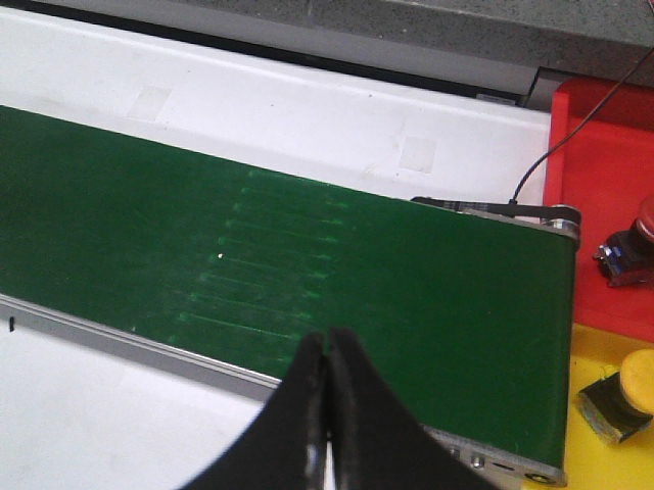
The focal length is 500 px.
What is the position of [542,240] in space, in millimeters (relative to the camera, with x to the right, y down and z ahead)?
(140, 4, 333)

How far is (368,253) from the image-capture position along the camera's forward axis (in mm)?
334

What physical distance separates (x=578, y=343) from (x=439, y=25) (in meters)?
0.29

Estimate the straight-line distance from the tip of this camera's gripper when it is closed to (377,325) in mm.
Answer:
195

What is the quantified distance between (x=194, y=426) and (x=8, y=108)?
30.0 centimetres

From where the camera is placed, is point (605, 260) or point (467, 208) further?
point (605, 260)

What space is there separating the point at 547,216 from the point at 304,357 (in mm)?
294

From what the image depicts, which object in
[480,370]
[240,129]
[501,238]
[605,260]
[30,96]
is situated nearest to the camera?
[480,370]

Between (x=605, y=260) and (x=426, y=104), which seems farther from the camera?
(x=426, y=104)

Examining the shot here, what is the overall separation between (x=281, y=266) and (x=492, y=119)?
278 millimetres

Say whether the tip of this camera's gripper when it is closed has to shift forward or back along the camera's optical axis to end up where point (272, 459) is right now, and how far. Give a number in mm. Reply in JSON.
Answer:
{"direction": "back", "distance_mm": 51}

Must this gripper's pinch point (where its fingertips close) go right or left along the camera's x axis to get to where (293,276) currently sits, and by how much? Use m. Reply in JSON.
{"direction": "left", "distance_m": 0.025}

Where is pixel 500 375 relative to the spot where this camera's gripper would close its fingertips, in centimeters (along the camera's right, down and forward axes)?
(9.7, 4.9, 17.2)

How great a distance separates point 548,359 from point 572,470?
88 mm

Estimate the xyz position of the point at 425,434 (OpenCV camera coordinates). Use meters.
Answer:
(0.014, 0.029, 0.073)

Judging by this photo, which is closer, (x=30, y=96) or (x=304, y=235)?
(x=304, y=235)

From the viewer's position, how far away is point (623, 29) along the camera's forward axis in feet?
1.34

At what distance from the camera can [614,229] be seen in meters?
0.41

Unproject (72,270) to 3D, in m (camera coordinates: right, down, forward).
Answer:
(-0.172, 0.024, 0.336)

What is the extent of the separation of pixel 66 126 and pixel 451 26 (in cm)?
33.2

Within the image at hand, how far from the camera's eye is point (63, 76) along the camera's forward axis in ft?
1.78

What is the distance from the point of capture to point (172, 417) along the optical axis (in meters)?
0.35

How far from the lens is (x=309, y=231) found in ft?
1.13

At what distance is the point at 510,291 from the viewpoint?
316 mm

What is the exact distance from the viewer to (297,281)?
12.82 inches

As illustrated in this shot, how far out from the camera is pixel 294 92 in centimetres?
51.8

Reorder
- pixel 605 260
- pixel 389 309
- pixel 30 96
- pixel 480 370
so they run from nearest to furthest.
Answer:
1. pixel 480 370
2. pixel 389 309
3. pixel 605 260
4. pixel 30 96
